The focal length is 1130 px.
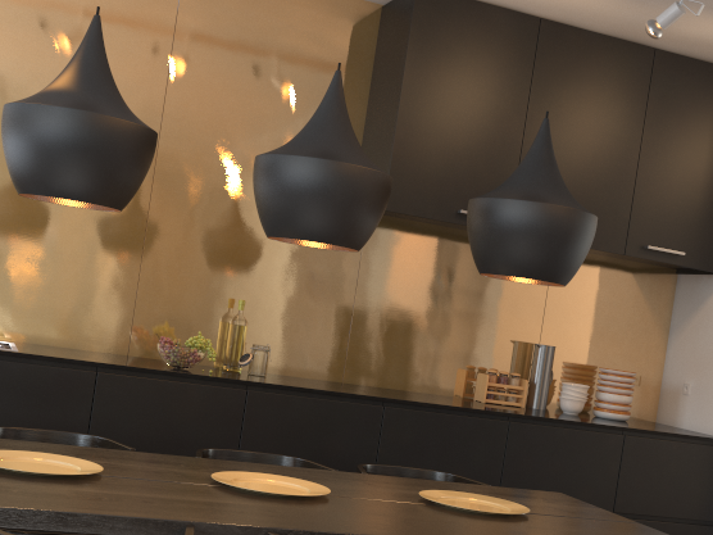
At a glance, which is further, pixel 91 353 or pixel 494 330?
pixel 494 330

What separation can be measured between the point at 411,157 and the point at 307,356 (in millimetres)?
1126

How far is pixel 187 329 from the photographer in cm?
545

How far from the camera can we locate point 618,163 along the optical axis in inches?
223

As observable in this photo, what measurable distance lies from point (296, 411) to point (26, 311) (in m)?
1.35

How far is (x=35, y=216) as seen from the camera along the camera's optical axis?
523cm

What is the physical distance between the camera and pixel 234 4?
5.53m

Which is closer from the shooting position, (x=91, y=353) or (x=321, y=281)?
(x=91, y=353)

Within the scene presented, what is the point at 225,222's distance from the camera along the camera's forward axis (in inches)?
217

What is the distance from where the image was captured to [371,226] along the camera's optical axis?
10.8ft

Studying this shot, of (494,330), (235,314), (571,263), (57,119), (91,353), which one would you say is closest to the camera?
(57,119)

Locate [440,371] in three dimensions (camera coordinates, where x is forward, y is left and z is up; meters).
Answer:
(5.87, -0.44, -0.54)

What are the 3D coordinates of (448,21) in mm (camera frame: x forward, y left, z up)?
(5363, -430, 1144)

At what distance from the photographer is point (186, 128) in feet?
17.9

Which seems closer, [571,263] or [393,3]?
[571,263]

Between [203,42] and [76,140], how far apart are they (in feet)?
8.60

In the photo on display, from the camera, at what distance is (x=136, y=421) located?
4.68 m

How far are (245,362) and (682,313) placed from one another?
2.54m

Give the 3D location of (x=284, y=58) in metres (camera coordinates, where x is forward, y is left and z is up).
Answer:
(5.60, 0.35, 1.01)

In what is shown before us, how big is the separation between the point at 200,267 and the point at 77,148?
2.53 meters

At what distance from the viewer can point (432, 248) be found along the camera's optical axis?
5853mm

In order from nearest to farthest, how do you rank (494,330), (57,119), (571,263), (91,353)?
(57,119) < (571,263) < (91,353) < (494,330)

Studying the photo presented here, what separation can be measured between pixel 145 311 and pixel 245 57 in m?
1.31
